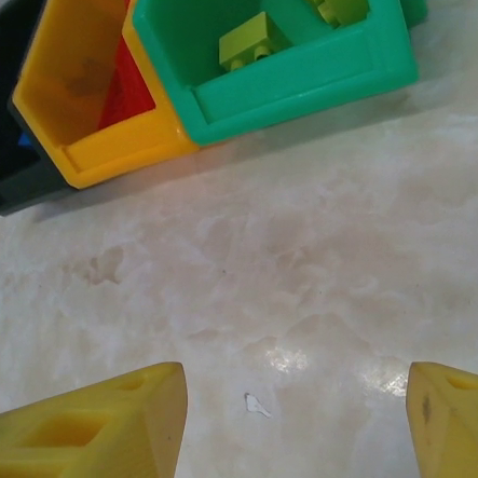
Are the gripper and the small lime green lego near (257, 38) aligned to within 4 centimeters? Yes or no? no
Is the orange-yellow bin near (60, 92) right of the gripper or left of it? left
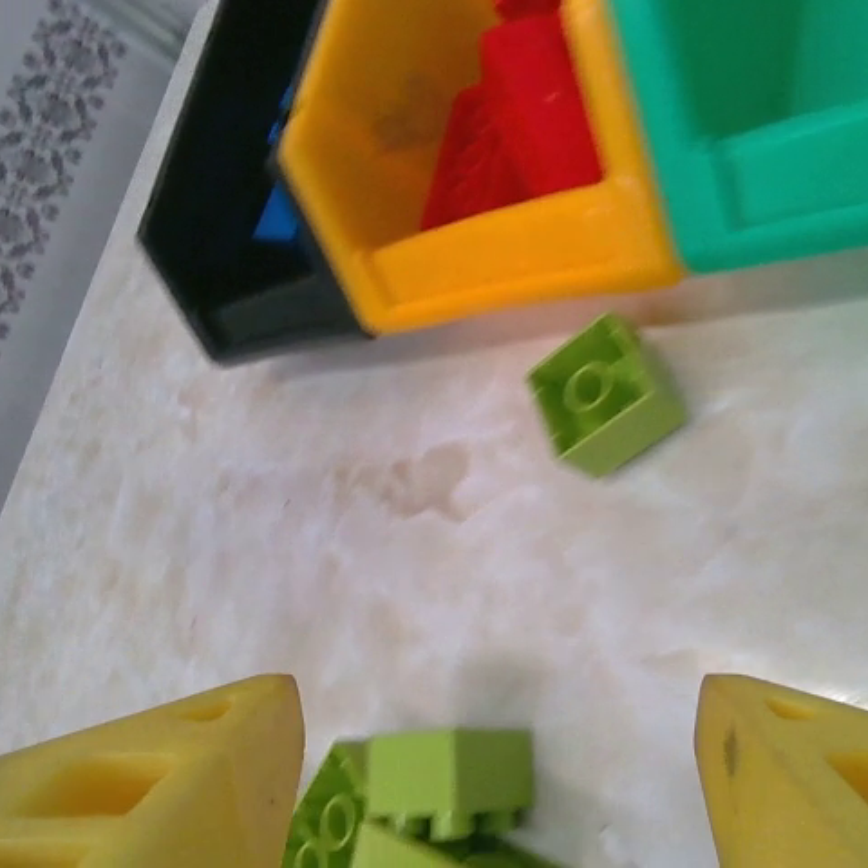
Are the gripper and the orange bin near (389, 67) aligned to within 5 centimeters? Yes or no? no
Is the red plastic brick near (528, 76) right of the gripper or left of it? right
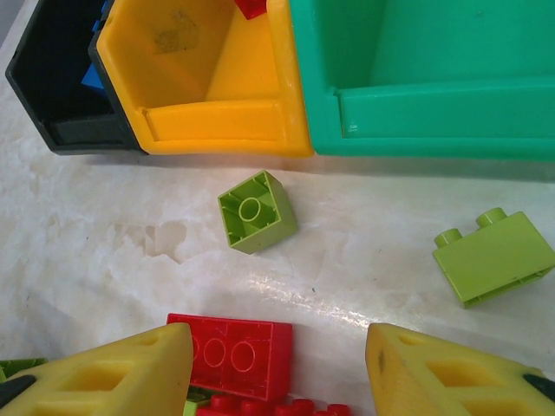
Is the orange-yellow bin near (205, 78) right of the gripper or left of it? left
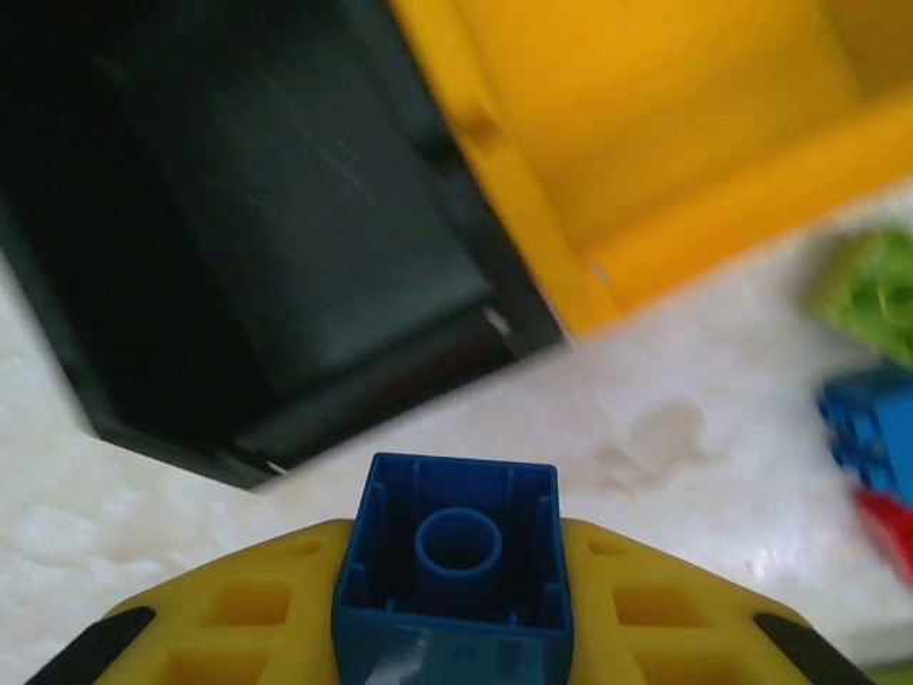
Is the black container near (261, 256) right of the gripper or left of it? left
